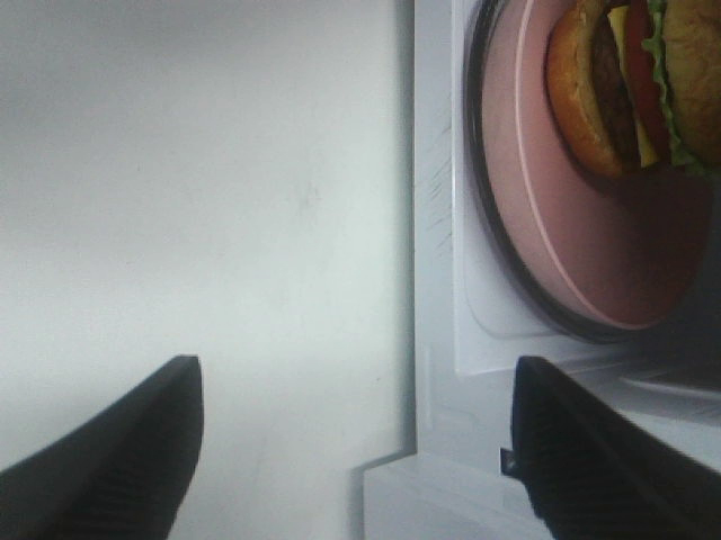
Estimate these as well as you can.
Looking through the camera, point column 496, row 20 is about 11 inches away.
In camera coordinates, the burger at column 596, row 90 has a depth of 11 inches.
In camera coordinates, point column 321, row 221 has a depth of 11 inches.
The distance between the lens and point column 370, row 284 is 12 inches.
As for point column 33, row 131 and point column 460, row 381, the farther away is point column 460, row 381.
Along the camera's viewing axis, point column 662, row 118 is 11 inches out.
